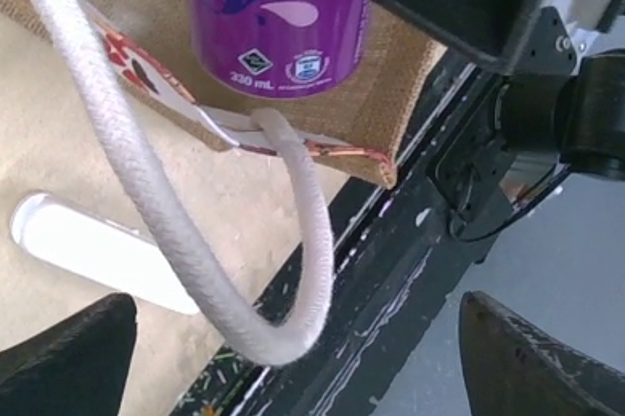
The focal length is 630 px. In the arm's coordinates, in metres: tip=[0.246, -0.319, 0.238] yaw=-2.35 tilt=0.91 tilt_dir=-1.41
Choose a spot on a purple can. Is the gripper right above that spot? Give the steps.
Purple can: at (278, 28)
Where the gripper would land: (72, 208)
Offset right in the image ≈ 0.026 m
Offset up in the image ≈ 0.071 m
Image right, in the arm's axes = (cos(yaw), sin(yaw)) = (cos(-2.35), sin(-2.35)) = (-0.703, -0.711)
Image up, in the arm's axes = (-sin(yaw), cos(yaw)) = (0.711, -0.703)
Move = offset right × image right + offset up × image up = 0.026 × (-0.703, -0.711) + 0.071 × (0.711, -0.703) = (0.032, -0.068) m
Goal = tip + move = (0.246, -0.319) + (0.032, -0.068) = (0.278, -0.387) m
Length of the move = √(0.032² + (-0.068)²) = 0.075 m
Lined up (within 0.02 m)? 0.075 ≥ 0.02, so no
